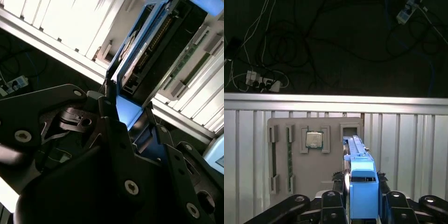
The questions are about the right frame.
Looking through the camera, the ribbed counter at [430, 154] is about 0.404m away.
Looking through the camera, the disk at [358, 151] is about 0.175m away.
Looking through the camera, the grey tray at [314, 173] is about 0.410m away.
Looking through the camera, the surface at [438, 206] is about 0.095m away.
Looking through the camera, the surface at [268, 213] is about 0.091m away.
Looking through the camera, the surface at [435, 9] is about 1.182m away.
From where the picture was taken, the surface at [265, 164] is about 0.419m away.
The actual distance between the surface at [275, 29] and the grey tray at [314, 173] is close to 1.126m.
